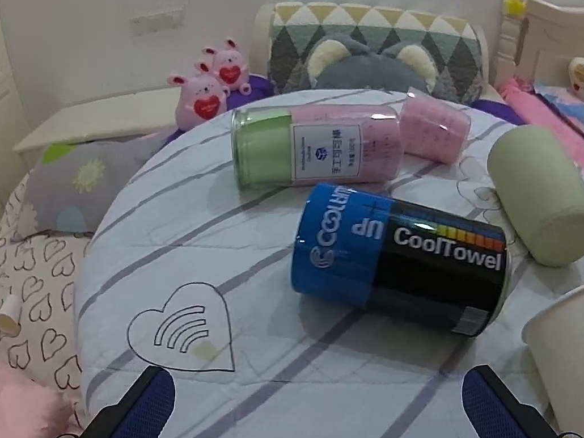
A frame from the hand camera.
Could you tell me whether the CoolTowel can at <432, 267> would fit into a gap 3.5 cm wide? (yes/no)
no
Camera distance of the green roll at <539, 185>? No need to be exact.
21 cm
